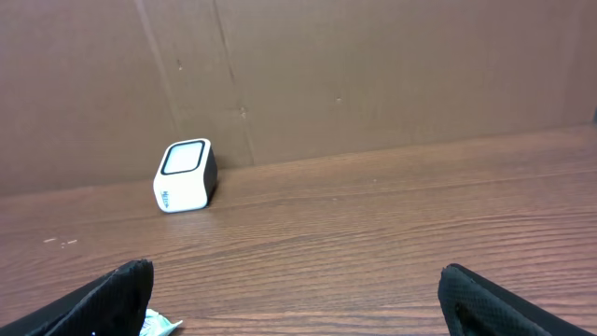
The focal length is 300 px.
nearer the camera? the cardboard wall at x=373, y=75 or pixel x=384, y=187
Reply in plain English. Closer: pixel x=384, y=187
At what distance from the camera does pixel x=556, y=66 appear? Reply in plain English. Roughly 537 mm.
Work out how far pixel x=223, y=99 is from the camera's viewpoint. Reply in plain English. Pixel x=223, y=99 sits about 607 mm away.
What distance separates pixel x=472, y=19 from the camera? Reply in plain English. Depth: 515 mm.
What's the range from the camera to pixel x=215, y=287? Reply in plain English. 350 mm from the camera.
